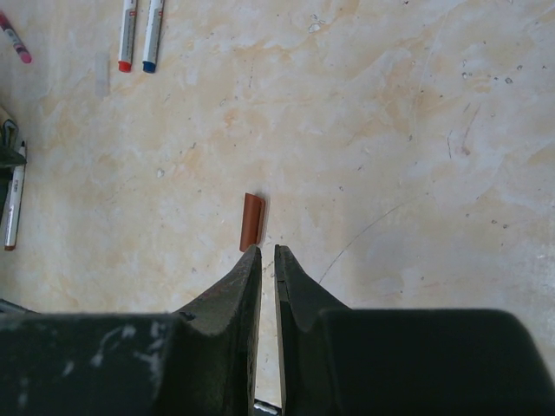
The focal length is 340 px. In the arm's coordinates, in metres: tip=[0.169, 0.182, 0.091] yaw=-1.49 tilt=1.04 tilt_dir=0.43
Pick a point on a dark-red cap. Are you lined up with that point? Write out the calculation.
Dark-red cap: pixel (252, 222)
Where the gripper would land if lowered straight down: (334, 250)
Offset right in the picture ~ -0.056 m
Offset up in the picture ~ 0.019 m
Picture right, in the arm's axes = (cos(yaw), sin(yaw)) = (cos(-1.49), sin(-1.49)) = (0.081, -0.997)
Picture up, in the arm's axes = (-sin(yaw), cos(yaw)) = (0.997, 0.081)
Move = offset right * picture right + offset up * picture up = -0.056 * (0.081, -0.997) + 0.019 * (0.997, 0.081) = (0.014, 0.057) m
Goal = tip + move = (0.169, 0.182) + (0.014, 0.057) = (0.183, 0.239) m
Distance to move = sqrt(0.014**2 + 0.057**2) = 0.059 m
Lined up (within 0.02 m)? 0.059 >= 0.02, so no
